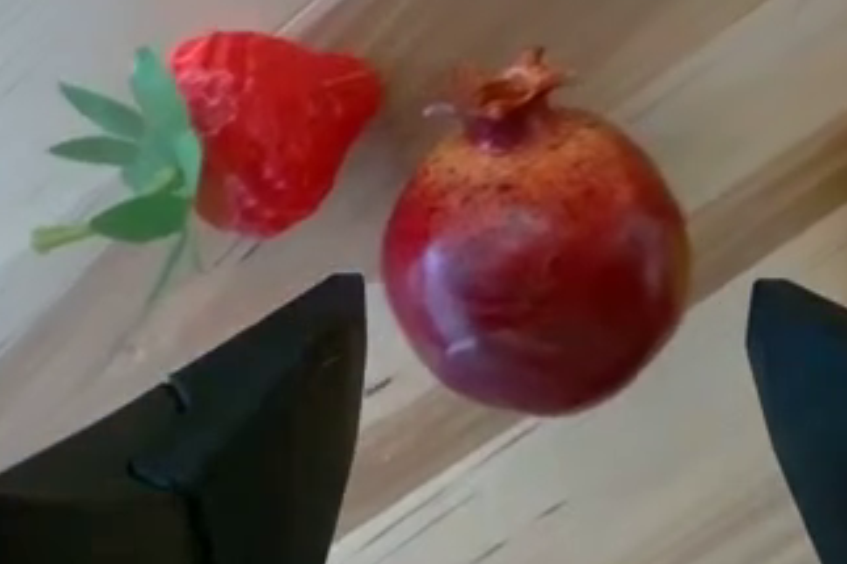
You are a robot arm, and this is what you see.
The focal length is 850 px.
Operator: Reading the picture like a line of English text, which of the red strawberry seen at (279,98) or the pomegranate would you reach first?
Robot: The red strawberry
Operator: Seen by the camera, which item is not farther right, the pomegranate or the red strawberry seen at (279,98)?
Robot: The red strawberry
Operator: To drag a selection box from the center of the red strawberry seen at (279,98) to the center of the pomegranate in top-origin pixel coordinates, would the y displacement be positive or negative?
Robot: Positive
Operator: After turning the picture upside down, would the red strawberry seen at (279,98) end up nearer the bottom edge than the pomegranate?
Robot: Yes
